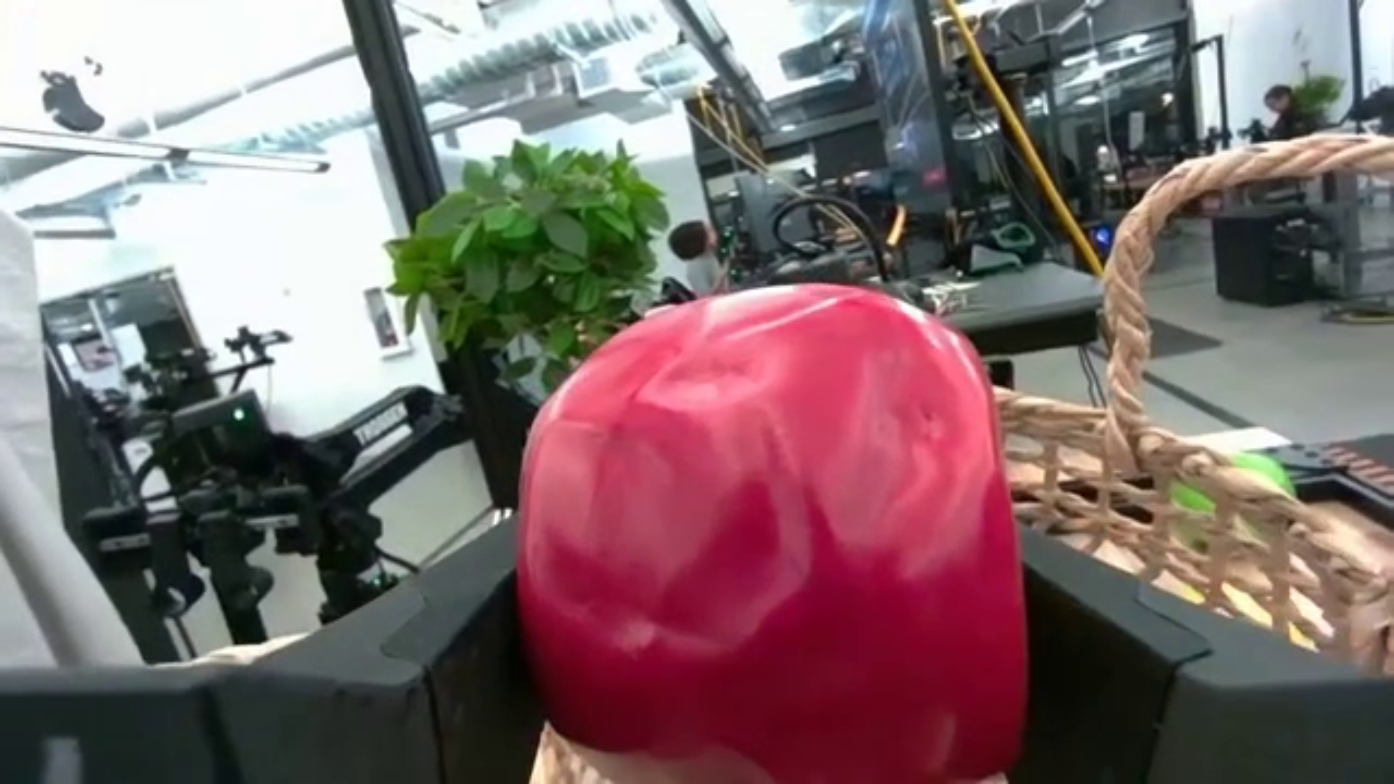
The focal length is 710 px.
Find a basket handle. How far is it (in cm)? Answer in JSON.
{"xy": [1310, 155], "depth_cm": 19.7}
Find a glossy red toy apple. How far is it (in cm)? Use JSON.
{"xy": [772, 567], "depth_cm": 6.7}
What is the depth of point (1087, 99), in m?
5.11
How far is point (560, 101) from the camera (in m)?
5.04
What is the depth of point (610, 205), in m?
0.52
